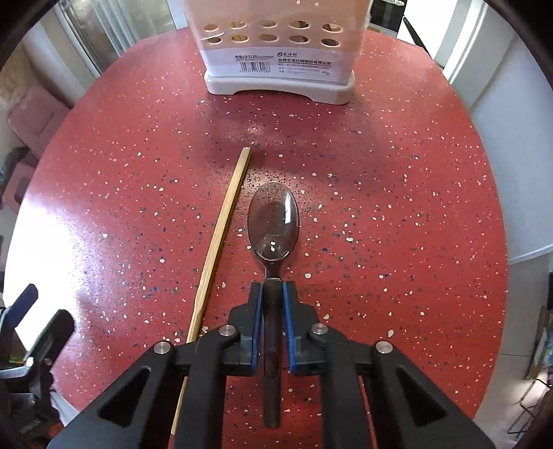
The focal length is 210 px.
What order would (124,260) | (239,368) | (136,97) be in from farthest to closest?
(136,97) → (124,260) → (239,368)

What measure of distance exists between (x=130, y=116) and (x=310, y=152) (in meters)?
0.23

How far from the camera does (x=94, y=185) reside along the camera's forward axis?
0.17 metres

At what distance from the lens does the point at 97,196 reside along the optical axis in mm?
162

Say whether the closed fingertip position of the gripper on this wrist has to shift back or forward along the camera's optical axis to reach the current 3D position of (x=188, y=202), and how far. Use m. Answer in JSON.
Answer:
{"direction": "forward", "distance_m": 0.021}

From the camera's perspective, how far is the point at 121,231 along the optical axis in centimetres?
14.9

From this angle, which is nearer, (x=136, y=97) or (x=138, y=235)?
(x=138, y=235)

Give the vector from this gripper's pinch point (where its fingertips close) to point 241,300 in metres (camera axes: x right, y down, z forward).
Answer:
(-0.020, 0.004, 0.001)

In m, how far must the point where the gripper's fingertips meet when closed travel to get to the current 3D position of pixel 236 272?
0.03

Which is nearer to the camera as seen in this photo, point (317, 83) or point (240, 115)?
point (317, 83)

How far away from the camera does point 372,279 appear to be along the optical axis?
128 millimetres

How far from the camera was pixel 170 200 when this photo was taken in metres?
0.15

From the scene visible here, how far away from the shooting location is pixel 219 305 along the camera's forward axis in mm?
130

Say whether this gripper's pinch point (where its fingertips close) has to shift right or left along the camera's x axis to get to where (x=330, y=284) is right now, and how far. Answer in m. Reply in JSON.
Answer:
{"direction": "right", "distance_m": 0.037}

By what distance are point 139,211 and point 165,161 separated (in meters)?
0.05

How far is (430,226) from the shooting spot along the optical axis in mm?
134

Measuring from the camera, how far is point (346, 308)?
0.409 feet

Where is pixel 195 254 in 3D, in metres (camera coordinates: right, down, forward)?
(-0.052, 0.013, 0.140)

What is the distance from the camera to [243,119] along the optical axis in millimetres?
170

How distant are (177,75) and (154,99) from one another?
2.07 inches

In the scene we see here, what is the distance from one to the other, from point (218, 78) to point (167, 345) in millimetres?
212

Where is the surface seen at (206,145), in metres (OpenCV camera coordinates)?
(-0.055, -0.077, 0.164)

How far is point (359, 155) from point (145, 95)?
0.27m

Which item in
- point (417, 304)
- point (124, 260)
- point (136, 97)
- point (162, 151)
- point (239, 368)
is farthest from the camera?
point (136, 97)

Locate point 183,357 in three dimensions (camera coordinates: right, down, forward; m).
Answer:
(-0.033, 0.046, 0.066)

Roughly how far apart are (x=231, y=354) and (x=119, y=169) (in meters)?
0.20
